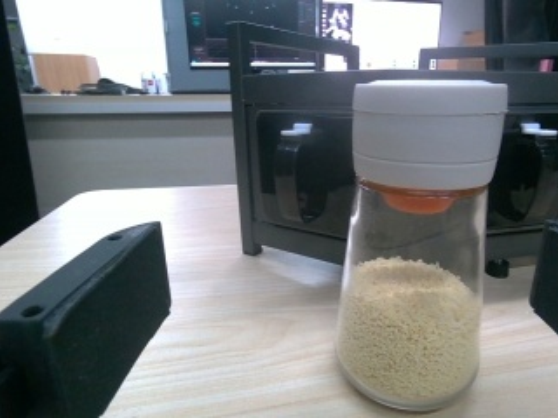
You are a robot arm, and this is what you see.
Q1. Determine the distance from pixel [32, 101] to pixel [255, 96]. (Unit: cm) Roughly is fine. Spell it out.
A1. One hundred forty-five centimetres

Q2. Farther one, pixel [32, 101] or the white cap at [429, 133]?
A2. Pixel [32, 101]

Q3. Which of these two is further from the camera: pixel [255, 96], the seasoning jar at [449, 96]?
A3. Pixel [255, 96]

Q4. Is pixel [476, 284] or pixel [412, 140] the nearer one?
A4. Pixel [412, 140]

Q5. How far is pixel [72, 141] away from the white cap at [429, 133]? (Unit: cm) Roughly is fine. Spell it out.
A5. One hundred sixty-six centimetres

